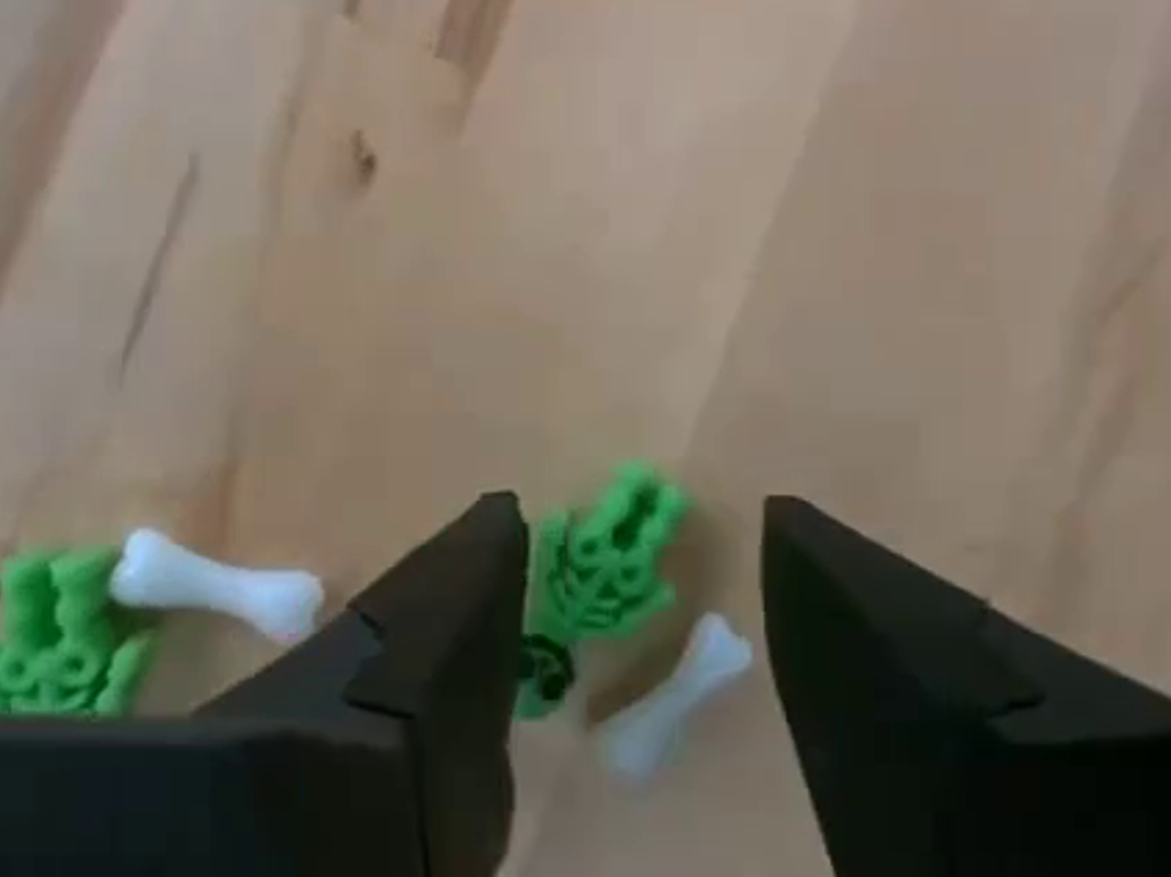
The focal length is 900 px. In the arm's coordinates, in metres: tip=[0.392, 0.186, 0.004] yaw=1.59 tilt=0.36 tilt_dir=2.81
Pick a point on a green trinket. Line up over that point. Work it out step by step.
Green trinket: at (604, 565)
Where the gripper would land: (652, 541)
Gap right in the picture ~ -0.006 m
Gap up in the picture ~ -0.003 m
Picture right, in the arm's axes = (cos(yaw), sin(yaw)) = (cos(1.59), sin(1.59)) = (-0.019, 1.000)
Picture up, in the arm's axes = (-sin(yaw), cos(yaw)) = (-1.000, -0.019)
Move = gap right * picture right + gap up * picture up = -0.006 * (-0.019, 1.000) + (-0.003) * (-1.000, -0.019) = (0.003, -0.006) m
Target = tip + move = (0.392, 0.186) + (0.003, -0.006) = (0.395, 0.180) m
Distance to move = sqrt(0.003**2 + (-0.006)**2) = 0.007 m
Lined up to begin with (within 0.02 m)? 0.007 < 0.02, so yes
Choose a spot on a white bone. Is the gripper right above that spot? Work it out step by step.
White bone: at (671, 698)
Where the gripper would land: (652, 541)
Gap right in the picture ~ 0.005 m
Gap up in the picture ~ -0.024 m
Picture right, in the arm's axes = (cos(yaw), sin(yaw)) = (cos(1.59), sin(1.59)) = (-0.019, 1.000)
Picture up, in the arm's axes = (-sin(yaw), cos(yaw)) = (-1.000, -0.019)
Move = gap right * picture right + gap up * picture up = 0.005 * (-0.019, 1.000) + (-0.024) * (-1.000, -0.019) = (0.024, 0.005) m
Target = tip + move = (0.392, 0.186) + (0.024, 0.005) = (0.416, 0.191) m
Distance to move = sqrt(0.024**2 + 0.005**2) = 0.025 m
Lined up (within 0.02 m)? 0.025 >= 0.02, so no
